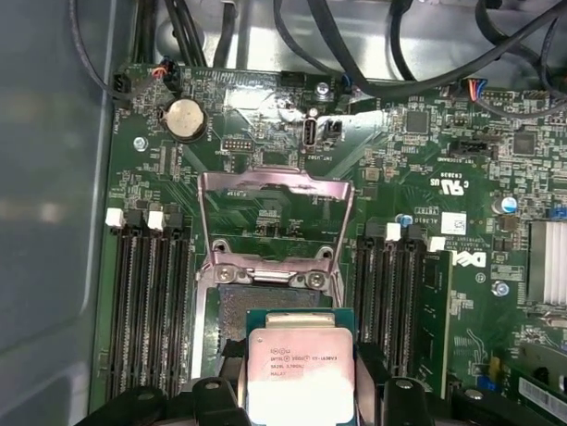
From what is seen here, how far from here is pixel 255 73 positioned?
198 mm

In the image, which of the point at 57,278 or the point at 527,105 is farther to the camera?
the point at 527,105

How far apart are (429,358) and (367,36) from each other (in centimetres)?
17.8

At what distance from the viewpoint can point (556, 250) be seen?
187 millimetres

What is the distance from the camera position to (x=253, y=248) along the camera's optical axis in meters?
0.194

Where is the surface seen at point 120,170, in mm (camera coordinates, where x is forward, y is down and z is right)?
(196, -23, -88)

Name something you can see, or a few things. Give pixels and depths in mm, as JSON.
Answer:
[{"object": "motherboard", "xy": [263, 146], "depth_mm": 197}, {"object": "socket", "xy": [233, 306], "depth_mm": 189}]

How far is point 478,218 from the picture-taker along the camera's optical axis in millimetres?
195

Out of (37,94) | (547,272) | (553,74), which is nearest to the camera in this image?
(37,94)

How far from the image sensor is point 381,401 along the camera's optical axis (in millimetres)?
104

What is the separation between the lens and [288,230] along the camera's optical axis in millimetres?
195

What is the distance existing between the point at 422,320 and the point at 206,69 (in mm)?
173

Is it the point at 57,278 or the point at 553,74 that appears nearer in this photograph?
the point at 57,278

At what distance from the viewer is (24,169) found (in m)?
0.137

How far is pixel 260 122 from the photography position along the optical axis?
0.197 meters

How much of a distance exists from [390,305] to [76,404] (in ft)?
0.563

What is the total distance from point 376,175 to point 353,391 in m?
0.105

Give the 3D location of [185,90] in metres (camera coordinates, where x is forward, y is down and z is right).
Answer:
(0.198, -0.067, -0.053)
